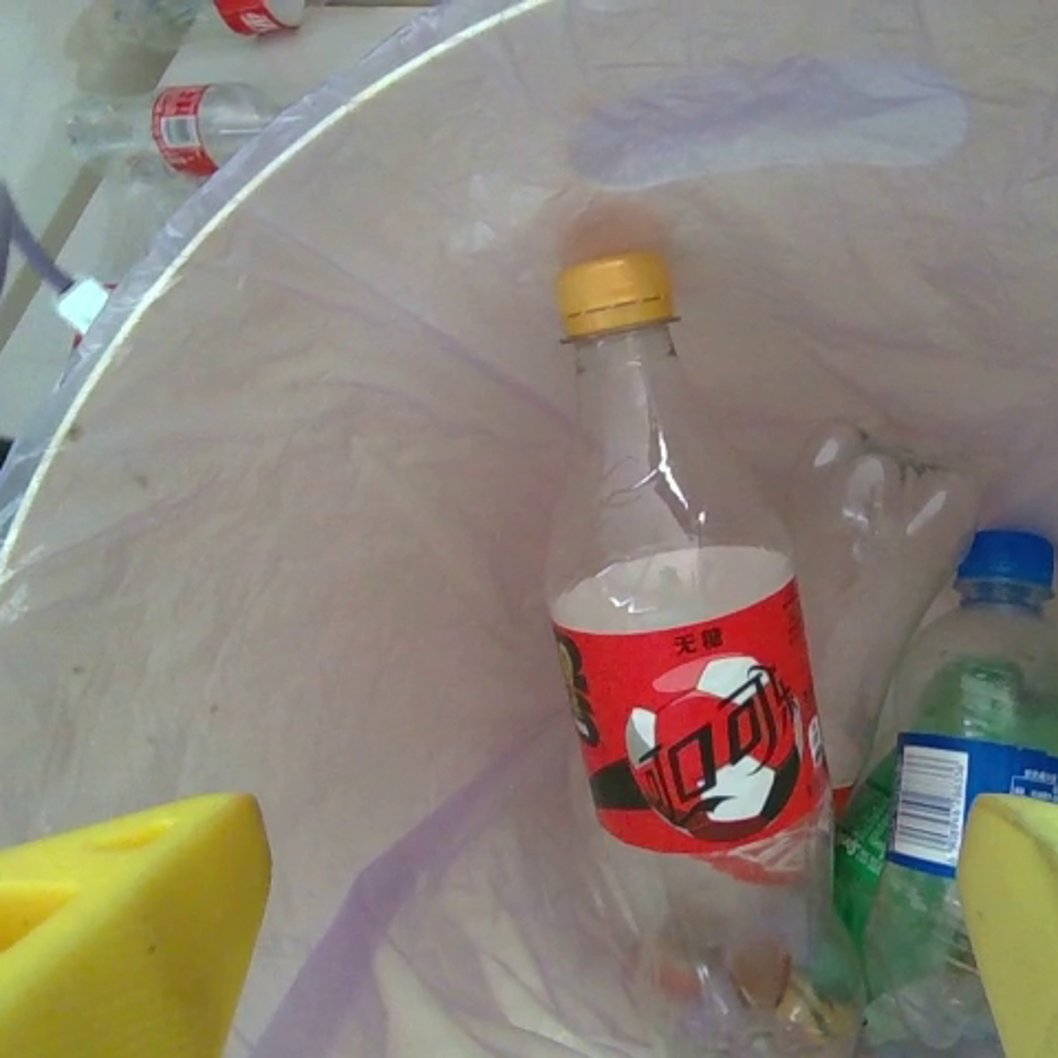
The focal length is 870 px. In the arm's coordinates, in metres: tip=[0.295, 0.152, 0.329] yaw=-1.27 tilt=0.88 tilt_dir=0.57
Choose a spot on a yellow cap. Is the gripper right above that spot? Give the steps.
Yellow cap: at (609, 292)
Spot straight below the gripper: (784, 855)
Offset right in the picture ≈ -0.026 m
Offset up in the picture ≈ 0.133 m
Picture right, in the arm's axes = (cos(yaw), sin(yaw)) = (cos(-1.27), sin(-1.27)) = (0.296, -0.955)
Picture up, in the arm's axes = (-sin(yaw), cos(yaw)) = (0.955, 0.296)
Move = offset right × picture right + offset up × picture up = -0.026 × (0.296, -0.955) + 0.133 × (0.955, 0.296) = (0.119, 0.064) m
Goal = tip + move = (0.295, 0.152) + (0.119, 0.064) = (0.414, 0.216) m
Distance to move = √(0.119² + 0.064²) = 0.135 m
Lined up (within 0.02 m)? 0.135 ≥ 0.02, so no
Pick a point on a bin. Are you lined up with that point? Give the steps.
Bin: at (999, 236)
Spot straight below the gripper: (784, 855)
Offset right in the picture ≈ 0.065 m
Offset up in the picture ≈ 0.129 m
Picture right, in the arm's axes = (cos(yaw), sin(yaw)) = (cos(-1.27), sin(-1.27)) = (0.296, -0.955)
Picture up, in the arm's axes = (-sin(yaw), cos(yaw)) = (0.955, 0.296)
Move = offset right × picture right + offset up × picture up = 0.065 × (0.296, -0.955) + 0.129 × (0.955, 0.296) = (0.142, -0.024) m
Goal = tip + move = (0.295, 0.152) + (0.142, -0.024) = (0.437, 0.128) m
Distance to move = √(0.142² + (-0.024)²) = 0.144 m
Lined up (within 0.02 m)? 0.144 ≥ 0.02, so no
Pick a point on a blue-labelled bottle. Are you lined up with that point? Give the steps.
Blue-labelled bottle: at (995, 693)
Spot straight below the gripper: (784, 855)
Offset right in the picture ≈ 0.064 m
Offset up in the picture ≈ 0.049 m
Picture right, in the arm's axes = (cos(yaw), sin(yaw)) = (cos(-1.27), sin(-1.27)) = (0.296, -0.955)
Picture up, in the arm's axes = (-sin(yaw), cos(yaw)) = (0.955, 0.296)
Move = offset right × picture right + offset up × picture up = 0.064 × (0.296, -0.955) + 0.049 × (0.955, 0.296) = (0.066, -0.047) m
Goal = tip + move = (0.295, 0.152) + (0.066, -0.047) = (0.361, 0.105) m
Distance to move = √(0.066² + (-0.047)²) = 0.081 m
Lined up (within 0.02 m)? 0.081 ≥ 0.02, so no
